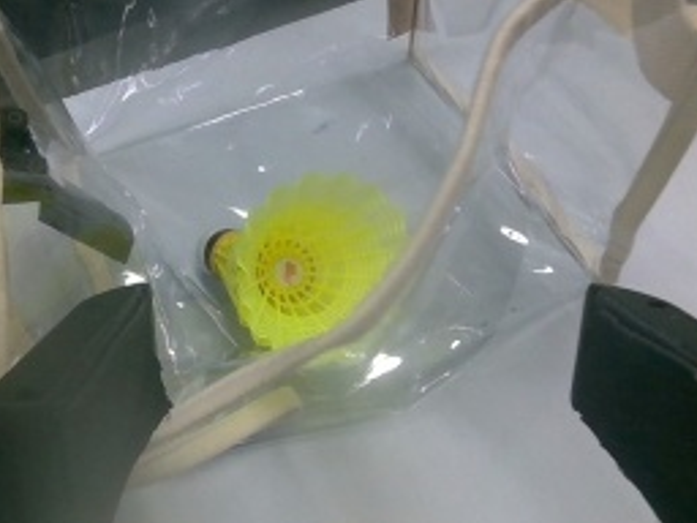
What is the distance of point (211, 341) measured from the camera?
0.951 ft

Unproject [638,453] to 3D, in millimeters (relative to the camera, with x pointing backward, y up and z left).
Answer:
(-86, -27, -41)

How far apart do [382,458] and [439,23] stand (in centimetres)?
30.9

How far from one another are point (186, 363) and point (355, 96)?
0.206 meters

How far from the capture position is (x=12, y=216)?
218mm

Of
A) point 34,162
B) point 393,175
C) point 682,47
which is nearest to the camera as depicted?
point 682,47

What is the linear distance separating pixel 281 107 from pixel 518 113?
0.150 m

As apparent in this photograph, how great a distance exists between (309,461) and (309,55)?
0.901 feet

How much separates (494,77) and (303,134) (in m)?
0.249

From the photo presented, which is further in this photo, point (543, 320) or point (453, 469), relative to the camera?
point (543, 320)

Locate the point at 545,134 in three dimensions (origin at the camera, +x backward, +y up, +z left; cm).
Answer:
(-37.2, 7.7, -12.0)

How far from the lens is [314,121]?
1.235 ft

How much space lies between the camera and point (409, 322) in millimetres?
301

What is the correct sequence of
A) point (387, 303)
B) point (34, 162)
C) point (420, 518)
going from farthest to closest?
point (420, 518) > point (34, 162) > point (387, 303)

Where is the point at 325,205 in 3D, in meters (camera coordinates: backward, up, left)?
(-0.230, 0.021, 0.009)

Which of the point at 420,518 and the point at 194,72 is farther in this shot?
the point at 194,72

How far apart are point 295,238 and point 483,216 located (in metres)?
0.142

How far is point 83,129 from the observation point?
36.9 centimetres

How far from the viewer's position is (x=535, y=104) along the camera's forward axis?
38.6 cm

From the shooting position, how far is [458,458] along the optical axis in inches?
10.45

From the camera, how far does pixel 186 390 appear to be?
0.906ft

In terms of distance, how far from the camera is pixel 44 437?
0.213 ft
